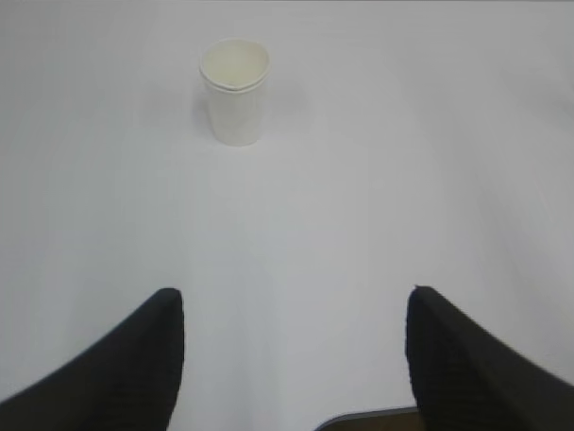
For the spot at pixel column 289, row 161 and the spot at pixel column 3, row 12, whose distance to the camera is larger?
A: the spot at pixel column 289, row 161 B: the spot at pixel column 3, row 12
B
How much extra depth does the spot at pixel column 385, row 37 have over the spot at pixel column 77, row 382?
A: 124.1 centimeters B: 82.4 centimeters C: 54.7 centimeters
C
Compute the depth of the spot at pixel column 78, row 259 in camera coordinates.
A: 18.7 centimeters B: 182.3 centimeters C: 85.3 centimeters D: 39.9 centimeters
D
How far is it from the spot at pixel column 385, row 37 over to the spot at pixel column 77, row 382?
A: 63.3 centimeters B: 135.6 centimeters
A
How much distance lies between the spot at pixel column 3, row 12 and the spot at pixel column 289, row 161, point to point?
A: 62.1 centimeters B: 87.4 centimeters C: 44.1 centimeters
C
